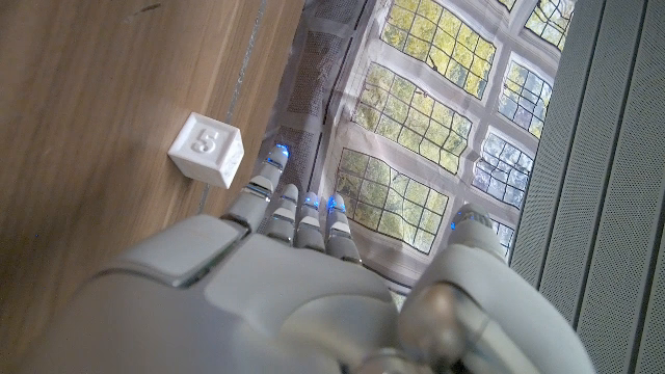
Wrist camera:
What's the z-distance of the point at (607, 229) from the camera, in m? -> 1.091 m
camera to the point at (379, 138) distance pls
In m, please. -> 0.597 m
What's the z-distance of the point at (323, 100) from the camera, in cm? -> 59.1 cm
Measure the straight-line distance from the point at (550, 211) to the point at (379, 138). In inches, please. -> 53.4 in
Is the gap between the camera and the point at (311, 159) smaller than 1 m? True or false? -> True
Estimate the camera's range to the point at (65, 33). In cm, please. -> 12.4 cm
